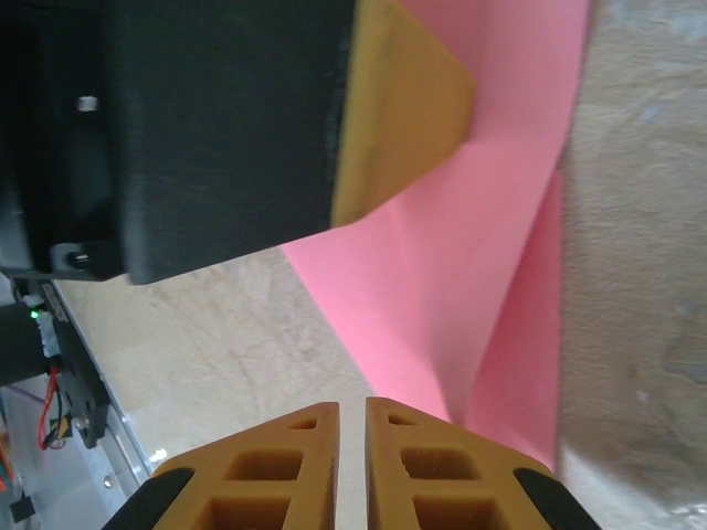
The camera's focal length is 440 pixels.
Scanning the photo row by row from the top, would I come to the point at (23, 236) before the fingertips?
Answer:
Yes
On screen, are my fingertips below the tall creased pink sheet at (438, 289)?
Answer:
Yes
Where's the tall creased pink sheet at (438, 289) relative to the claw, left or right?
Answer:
Right
